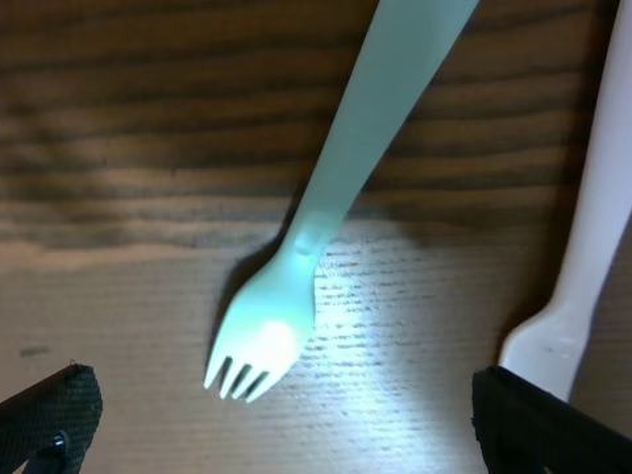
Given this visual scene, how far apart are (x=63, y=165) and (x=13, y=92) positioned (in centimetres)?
2.2

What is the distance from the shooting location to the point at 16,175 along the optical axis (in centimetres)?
11.5

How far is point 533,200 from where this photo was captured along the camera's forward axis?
132mm

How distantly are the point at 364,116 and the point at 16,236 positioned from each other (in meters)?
0.109

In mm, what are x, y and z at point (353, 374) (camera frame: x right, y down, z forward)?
(13, 48, 149)

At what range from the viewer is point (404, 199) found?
0.129 metres

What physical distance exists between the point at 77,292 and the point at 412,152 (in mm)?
112

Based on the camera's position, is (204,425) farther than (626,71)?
Yes

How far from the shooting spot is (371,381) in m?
0.151

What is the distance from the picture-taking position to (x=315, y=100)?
116 millimetres

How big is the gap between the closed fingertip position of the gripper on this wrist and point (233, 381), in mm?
53

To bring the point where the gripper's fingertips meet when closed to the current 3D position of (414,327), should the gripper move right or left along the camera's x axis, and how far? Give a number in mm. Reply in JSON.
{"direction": "right", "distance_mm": 42}

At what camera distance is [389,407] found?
0.156 meters

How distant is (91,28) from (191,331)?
0.093 metres

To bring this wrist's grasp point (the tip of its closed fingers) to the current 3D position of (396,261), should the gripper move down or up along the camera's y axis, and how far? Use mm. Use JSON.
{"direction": "up", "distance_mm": 26}

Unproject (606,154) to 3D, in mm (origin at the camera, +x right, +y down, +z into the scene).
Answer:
(82, -23, 128)

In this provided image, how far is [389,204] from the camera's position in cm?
12.9

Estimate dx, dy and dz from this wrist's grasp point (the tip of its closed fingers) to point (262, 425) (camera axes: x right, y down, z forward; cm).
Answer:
(-1.0, 3.5, 6.0)

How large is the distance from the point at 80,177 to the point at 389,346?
111 millimetres

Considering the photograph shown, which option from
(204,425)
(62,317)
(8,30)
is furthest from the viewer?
(204,425)

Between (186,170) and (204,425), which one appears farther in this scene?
(204,425)

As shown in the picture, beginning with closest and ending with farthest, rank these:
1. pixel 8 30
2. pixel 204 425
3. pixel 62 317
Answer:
pixel 8 30
pixel 62 317
pixel 204 425

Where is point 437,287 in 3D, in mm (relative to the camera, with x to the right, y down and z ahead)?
(38, 16, 140)

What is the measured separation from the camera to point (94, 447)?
153mm

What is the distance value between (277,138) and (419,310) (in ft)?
0.235

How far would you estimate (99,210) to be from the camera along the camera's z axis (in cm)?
12.1

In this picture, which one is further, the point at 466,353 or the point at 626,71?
the point at 466,353
